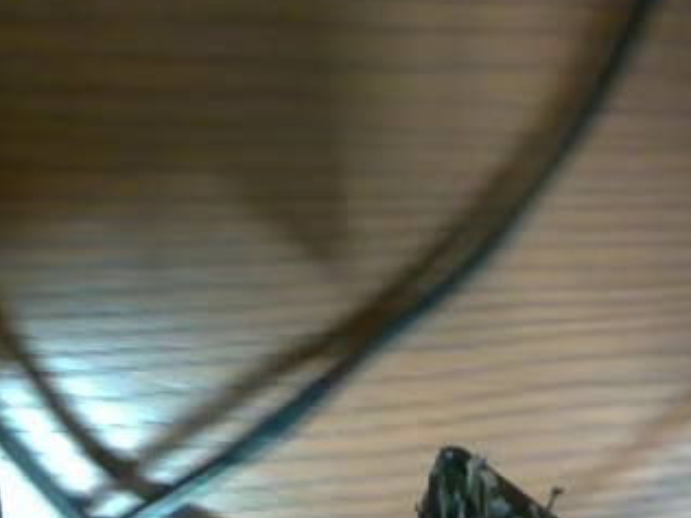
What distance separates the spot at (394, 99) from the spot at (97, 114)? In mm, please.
Roughly 50 millimeters in a straight line.
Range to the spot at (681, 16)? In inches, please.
The spot at (681, 16) sits about 6 inches away.
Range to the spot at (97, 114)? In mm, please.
That's 105 millimeters.
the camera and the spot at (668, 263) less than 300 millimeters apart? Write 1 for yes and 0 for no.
1
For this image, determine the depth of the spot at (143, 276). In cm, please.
I'd estimate 11 centimeters.
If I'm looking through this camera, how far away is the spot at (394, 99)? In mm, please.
Looks like 125 millimeters.
